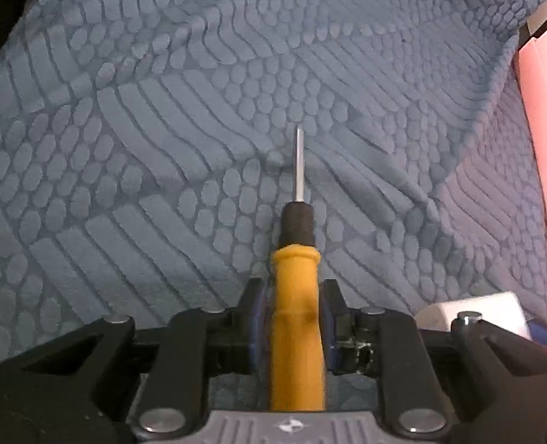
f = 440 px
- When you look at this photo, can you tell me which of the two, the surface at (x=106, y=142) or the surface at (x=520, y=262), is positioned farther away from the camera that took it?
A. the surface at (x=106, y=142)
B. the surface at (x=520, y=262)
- B
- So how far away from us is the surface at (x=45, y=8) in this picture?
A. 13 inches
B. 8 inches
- B
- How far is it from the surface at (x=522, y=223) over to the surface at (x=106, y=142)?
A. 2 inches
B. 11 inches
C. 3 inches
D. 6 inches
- B
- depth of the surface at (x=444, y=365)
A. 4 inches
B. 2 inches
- A
